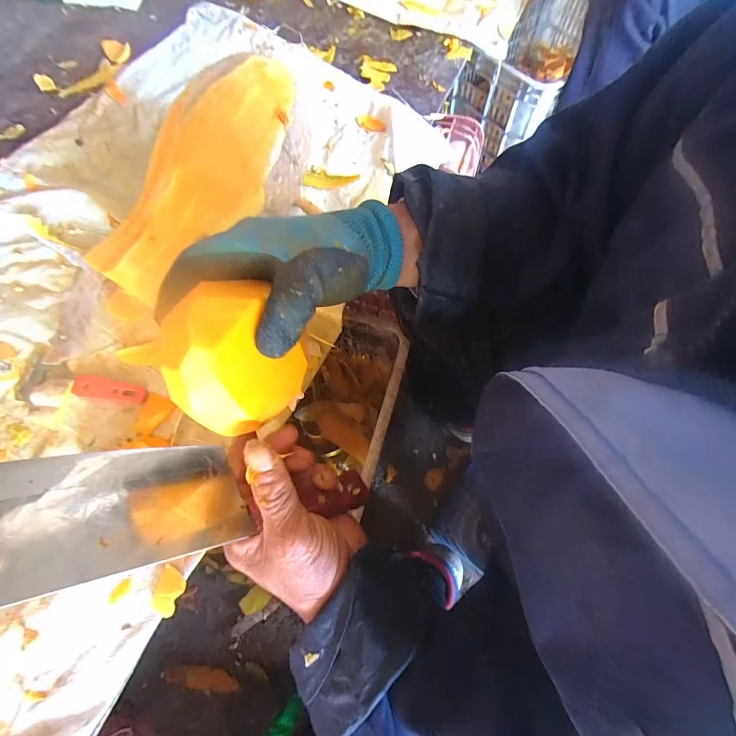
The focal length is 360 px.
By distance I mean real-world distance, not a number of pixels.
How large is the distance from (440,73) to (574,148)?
0.489 meters

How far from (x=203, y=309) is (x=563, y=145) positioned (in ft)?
0.936

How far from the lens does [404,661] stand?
20.9cm

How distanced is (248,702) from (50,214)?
83.5 cm

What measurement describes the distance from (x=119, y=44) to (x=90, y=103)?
0.116 meters

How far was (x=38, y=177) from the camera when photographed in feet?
1.561

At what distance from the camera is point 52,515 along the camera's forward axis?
0.195 m

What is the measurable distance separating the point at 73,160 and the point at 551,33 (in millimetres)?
1179

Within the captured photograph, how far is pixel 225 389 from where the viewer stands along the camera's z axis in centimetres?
21.8

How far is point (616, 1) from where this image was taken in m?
0.543

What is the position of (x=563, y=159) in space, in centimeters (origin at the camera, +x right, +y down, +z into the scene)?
(14.7, -15.7, 27.2)

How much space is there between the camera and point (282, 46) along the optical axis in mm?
587

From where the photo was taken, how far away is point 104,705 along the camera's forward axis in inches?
12.85

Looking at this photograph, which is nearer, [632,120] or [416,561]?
[632,120]

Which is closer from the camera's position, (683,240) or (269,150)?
(683,240)

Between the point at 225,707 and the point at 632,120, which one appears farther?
the point at 225,707

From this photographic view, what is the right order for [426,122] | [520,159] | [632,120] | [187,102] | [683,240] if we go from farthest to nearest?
1. [426,122]
2. [187,102]
3. [520,159]
4. [632,120]
5. [683,240]

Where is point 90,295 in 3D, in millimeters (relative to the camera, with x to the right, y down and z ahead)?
(-346, -90, 451)

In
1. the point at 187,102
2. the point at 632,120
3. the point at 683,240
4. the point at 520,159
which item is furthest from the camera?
the point at 187,102

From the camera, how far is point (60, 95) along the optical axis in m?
0.535

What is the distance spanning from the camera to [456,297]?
11.45 inches

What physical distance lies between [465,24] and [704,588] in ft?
2.826

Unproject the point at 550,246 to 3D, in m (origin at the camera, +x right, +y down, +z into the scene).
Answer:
(0.146, -0.097, 0.289)
